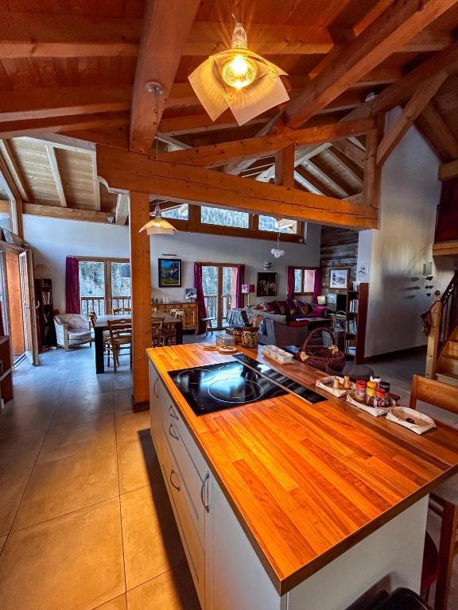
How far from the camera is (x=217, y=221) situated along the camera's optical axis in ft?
26.5

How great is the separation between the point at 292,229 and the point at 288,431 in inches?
362

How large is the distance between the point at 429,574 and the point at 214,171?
3688mm

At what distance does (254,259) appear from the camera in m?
8.75

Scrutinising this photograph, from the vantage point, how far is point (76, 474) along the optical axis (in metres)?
2.06

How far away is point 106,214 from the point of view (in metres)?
6.52

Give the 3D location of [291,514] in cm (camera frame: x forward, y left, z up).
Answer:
(71, -17, -57)

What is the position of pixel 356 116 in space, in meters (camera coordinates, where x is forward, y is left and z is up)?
(4.54, -2.23, 3.30)

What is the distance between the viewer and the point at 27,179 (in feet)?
17.1

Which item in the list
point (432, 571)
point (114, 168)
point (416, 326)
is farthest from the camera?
point (416, 326)

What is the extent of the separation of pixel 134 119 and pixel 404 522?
119 inches

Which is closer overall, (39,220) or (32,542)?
(32,542)

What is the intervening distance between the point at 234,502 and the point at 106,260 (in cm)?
691

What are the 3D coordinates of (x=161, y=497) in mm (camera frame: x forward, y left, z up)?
(1856, 486, -1379)

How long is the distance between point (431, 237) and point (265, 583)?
273 inches

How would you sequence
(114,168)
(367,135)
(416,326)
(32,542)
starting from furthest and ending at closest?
(416,326) > (367,135) > (114,168) > (32,542)

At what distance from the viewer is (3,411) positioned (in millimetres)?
2930

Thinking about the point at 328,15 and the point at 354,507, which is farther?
the point at 328,15

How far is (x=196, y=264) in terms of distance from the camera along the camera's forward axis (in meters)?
7.71

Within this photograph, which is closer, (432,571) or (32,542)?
(432,571)

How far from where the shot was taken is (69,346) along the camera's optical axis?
5.71 metres

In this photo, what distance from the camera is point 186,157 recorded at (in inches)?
122

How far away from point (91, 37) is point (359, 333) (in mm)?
5115
